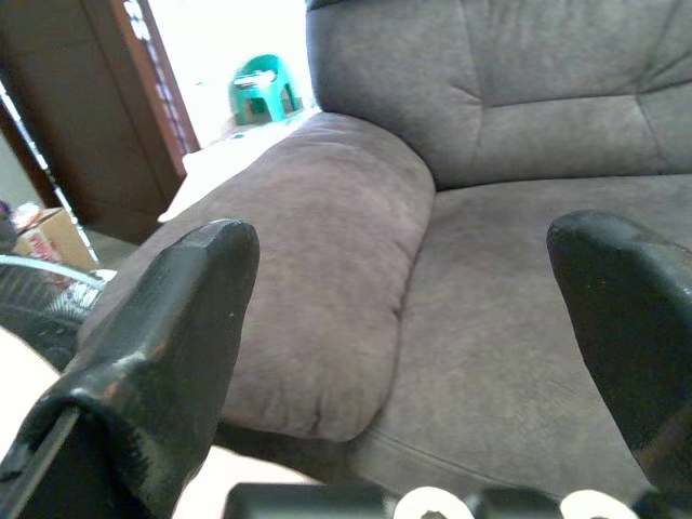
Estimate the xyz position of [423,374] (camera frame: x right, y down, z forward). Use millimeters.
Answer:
(71, 116, 400)

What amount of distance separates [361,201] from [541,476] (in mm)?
316

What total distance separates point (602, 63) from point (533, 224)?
11.69 inches

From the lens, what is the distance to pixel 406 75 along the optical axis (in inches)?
27.41

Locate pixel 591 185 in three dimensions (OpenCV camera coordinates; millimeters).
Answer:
(362, -93, 640)

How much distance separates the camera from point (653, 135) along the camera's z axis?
64.9 centimetres

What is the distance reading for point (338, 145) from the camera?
63.6cm

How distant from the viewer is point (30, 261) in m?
0.479

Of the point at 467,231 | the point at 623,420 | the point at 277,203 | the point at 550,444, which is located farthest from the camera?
the point at 467,231

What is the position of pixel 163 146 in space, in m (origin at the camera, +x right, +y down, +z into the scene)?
(-0.516, -0.289, 1.233)

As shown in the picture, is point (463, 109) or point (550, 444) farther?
point (463, 109)

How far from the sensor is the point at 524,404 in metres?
0.361

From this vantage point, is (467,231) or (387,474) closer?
(387,474)

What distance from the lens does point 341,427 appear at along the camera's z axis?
340 mm

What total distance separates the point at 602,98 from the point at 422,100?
26.8 cm

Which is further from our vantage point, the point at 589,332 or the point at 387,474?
the point at 387,474

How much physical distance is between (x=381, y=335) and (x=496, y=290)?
145 mm

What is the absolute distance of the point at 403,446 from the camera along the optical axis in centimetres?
37.1

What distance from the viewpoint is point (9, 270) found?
1.560ft

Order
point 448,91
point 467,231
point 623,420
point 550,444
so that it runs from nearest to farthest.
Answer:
point 623,420 < point 550,444 < point 467,231 < point 448,91

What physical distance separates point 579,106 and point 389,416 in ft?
1.817

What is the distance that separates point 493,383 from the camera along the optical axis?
37.8 cm

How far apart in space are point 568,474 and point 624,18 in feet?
2.063
